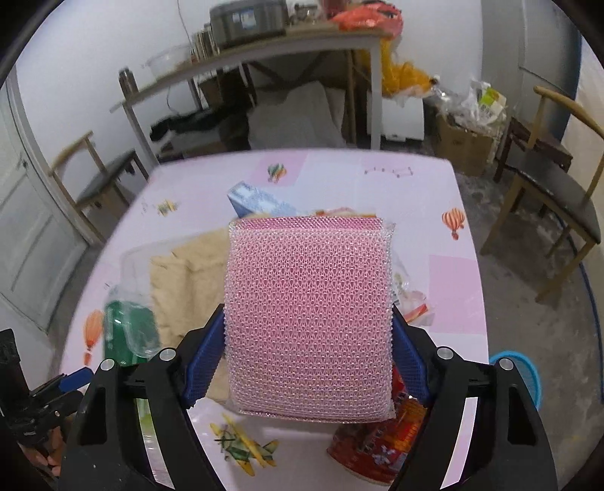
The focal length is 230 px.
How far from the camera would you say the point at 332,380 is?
0.085 m

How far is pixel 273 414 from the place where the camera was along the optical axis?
85 mm

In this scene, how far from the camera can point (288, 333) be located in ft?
0.300

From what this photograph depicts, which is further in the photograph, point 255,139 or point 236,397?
point 255,139

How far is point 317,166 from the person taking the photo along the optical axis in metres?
0.381

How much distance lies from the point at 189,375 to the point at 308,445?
14.9 centimetres

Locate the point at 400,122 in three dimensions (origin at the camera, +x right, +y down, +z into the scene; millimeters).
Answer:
(572, -783, 1205)

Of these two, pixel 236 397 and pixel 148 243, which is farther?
pixel 148 243

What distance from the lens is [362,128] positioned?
1.309 metres

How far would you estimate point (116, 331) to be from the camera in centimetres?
15.6

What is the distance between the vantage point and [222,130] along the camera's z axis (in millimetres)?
925

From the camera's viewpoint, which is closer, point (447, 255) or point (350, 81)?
point (447, 255)

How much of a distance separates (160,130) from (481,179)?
5.874 ft

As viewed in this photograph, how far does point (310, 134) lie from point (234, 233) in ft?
4.006

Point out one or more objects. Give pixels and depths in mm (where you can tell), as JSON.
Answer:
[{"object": "red package", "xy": [377, 445]}, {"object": "crumpled wrapper", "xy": [411, 306], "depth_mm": 176}, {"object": "pink mesh sponge", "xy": [310, 317]}, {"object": "blue basket", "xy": [529, 374]}, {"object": "beige cloth", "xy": [181, 272], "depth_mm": 136}, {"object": "blue box", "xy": [256, 204], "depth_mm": 275}]

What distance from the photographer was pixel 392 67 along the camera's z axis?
1062mm

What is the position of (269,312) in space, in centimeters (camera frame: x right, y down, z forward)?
(-1.6, 2.7, 9.5)

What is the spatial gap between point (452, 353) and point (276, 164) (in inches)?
15.88
